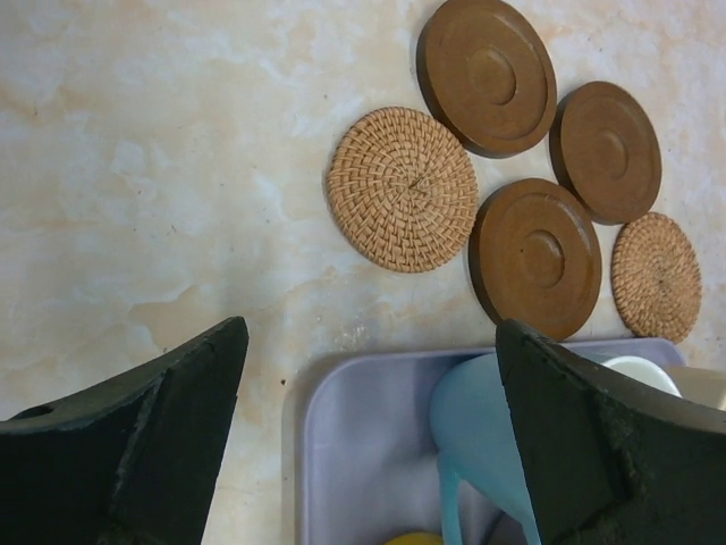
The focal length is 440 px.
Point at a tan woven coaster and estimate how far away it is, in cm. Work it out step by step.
Location: (402, 181)
Opposite edges: (347, 134), (461, 248)
Apparent span = √((461 - 347)² + (248 - 134)²) = 161 px
Actual span ≈ 9.5 cm
Distance = focal length · actual span / apparent span = 440 · 9.5 / 161 = 26.0 cm
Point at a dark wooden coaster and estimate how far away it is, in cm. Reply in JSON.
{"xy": [482, 59], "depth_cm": 29.1}
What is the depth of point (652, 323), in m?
0.339
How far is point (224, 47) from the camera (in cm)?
22.7
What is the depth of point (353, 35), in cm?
26.0
